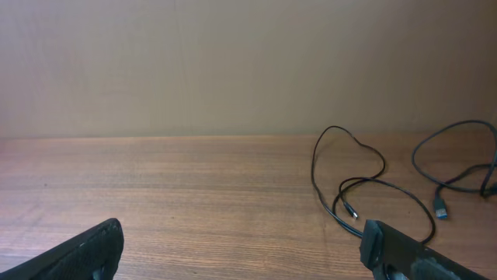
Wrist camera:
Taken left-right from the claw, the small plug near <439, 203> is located 0.281 metres right.
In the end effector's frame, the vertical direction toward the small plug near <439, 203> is down.
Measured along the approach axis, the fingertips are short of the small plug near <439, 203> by 0.223 metres.
